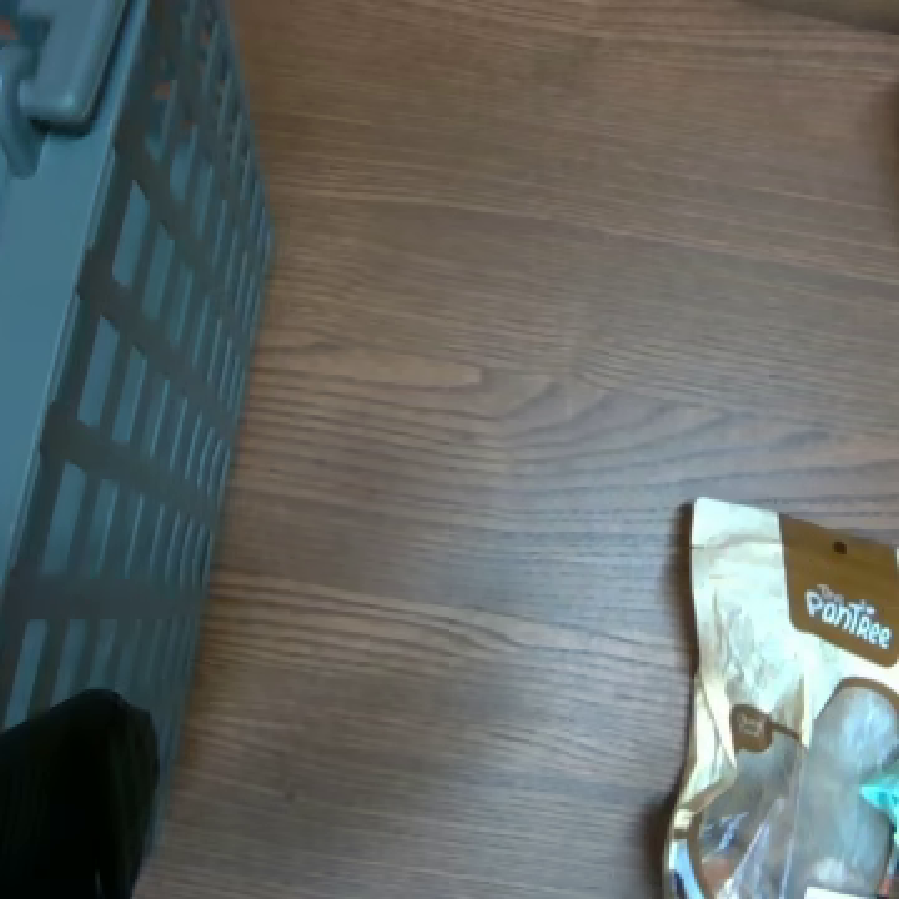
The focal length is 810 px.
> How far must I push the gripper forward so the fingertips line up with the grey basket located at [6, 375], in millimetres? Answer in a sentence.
Along the tool axis, the grey basket located at [6, 375] sits beyond the tool tip by 61 mm.
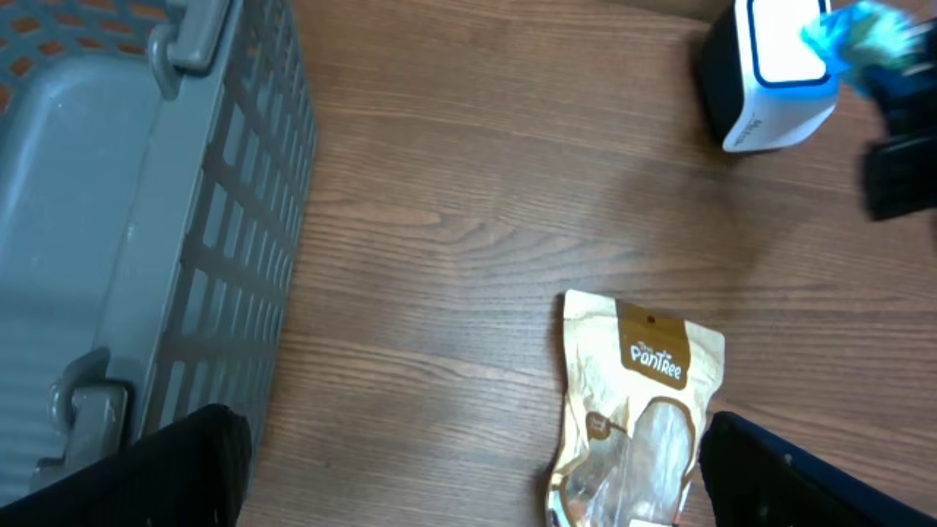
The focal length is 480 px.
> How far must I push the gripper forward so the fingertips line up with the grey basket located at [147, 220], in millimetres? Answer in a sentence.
Along the tool axis, the grey basket located at [147, 220] sits beyond the tool tip by 71 mm.
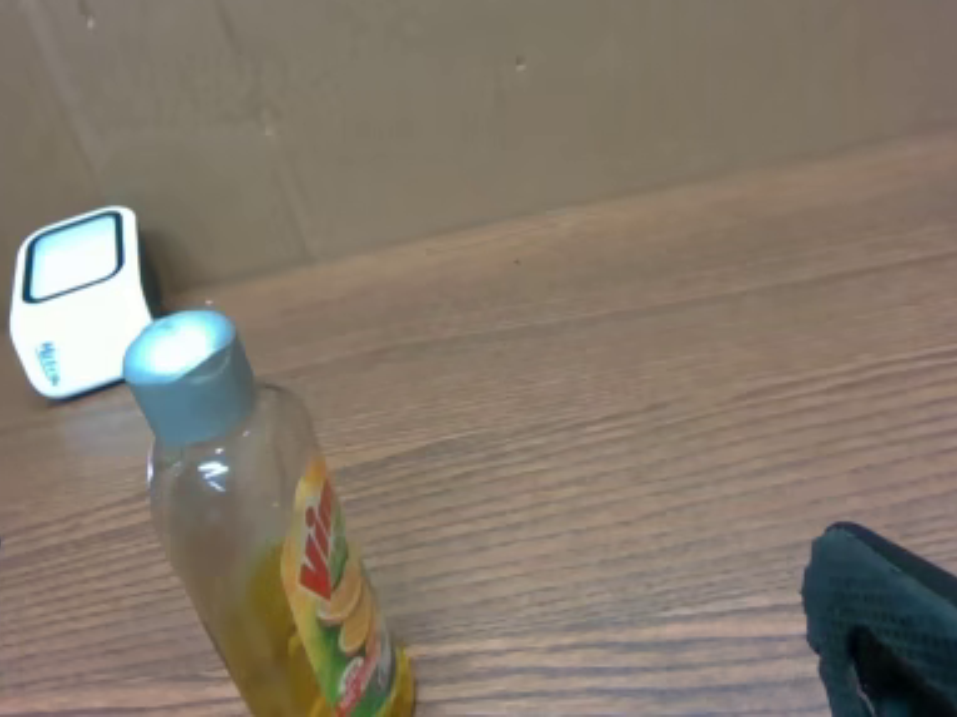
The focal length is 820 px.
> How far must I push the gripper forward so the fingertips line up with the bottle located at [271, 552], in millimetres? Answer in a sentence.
Along the tool axis, the bottle located at [271, 552] sits beyond the tool tip by 98 mm.
